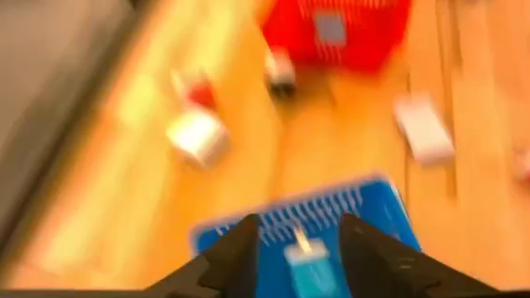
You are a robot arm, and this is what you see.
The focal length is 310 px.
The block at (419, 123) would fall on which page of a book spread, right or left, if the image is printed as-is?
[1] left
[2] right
2
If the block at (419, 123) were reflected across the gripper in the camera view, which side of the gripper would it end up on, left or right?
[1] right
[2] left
2
